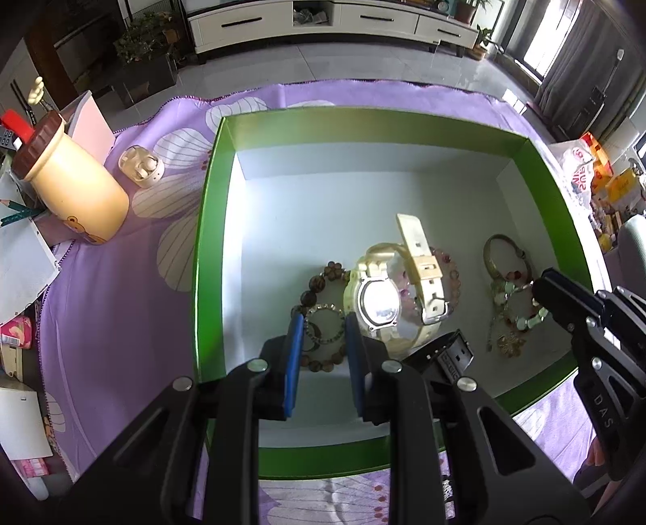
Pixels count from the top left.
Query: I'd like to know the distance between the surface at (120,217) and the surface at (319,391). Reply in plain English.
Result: Measured in 3D, the distance from the surface at (120,217) to the surface at (319,391) is 9.6in.
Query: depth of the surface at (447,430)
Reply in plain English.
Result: The depth of the surface at (447,430) is 2.4in.
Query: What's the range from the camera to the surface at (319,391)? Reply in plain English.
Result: The distance from the camera to the surface at (319,391) is 5.9in.
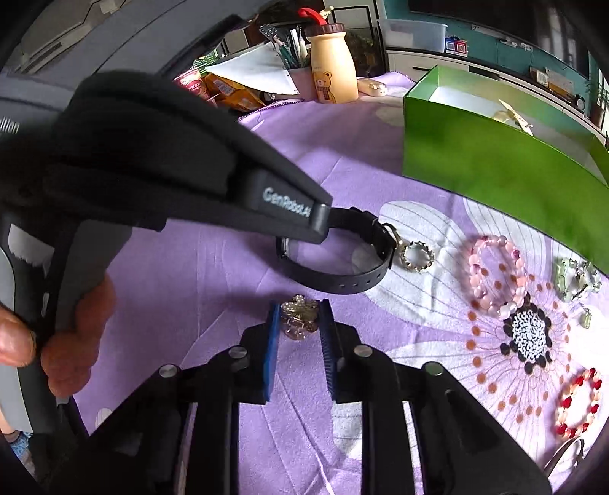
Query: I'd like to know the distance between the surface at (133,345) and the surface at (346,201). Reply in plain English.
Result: Measured in 3D, the distance from the surface at (133,345) to the surface at (346,201) is 8.1in.
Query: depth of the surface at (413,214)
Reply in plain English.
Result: The depth of the surface at (413,214) is 6.2in.
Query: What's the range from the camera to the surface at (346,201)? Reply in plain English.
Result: The distance from the camera to the surface at (346,201) is 7.1in.
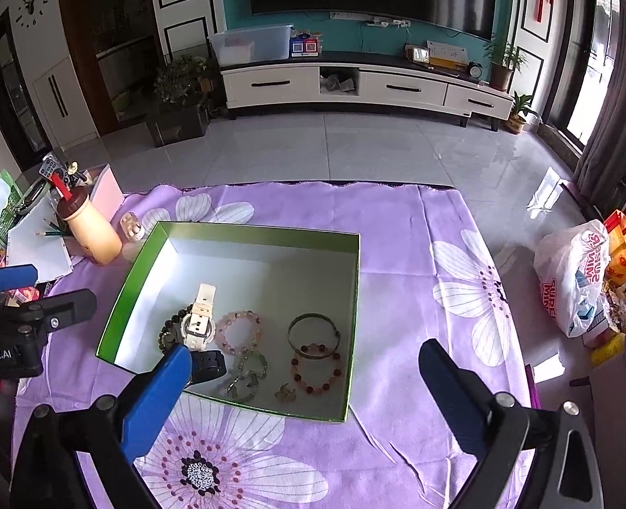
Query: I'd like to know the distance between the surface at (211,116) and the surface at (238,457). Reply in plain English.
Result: Measured in 3D, the distance from the surface at (211,116) to the surface at (238,457) is 77.5in.
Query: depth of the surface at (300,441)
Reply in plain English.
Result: The depth of the surface at (300,441) is 9.5in.
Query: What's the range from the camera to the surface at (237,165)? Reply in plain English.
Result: The distance from the camera to the surface at (237,165) is 52.2in.
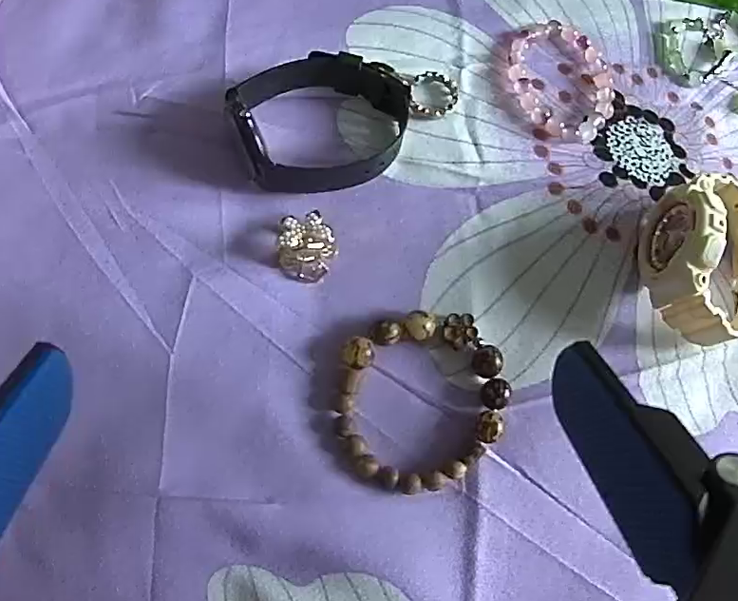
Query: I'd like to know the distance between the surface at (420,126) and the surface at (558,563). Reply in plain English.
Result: Measured in 3D, the distance from the surface at (420,126) to the surface at (558,563) is 7.2in.
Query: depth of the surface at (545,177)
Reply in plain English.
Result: The depth of the surface at (545,177) is 9.0in.
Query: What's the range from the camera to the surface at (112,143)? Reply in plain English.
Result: The distance from the camera to the surface at (112,143) is 9.0in.
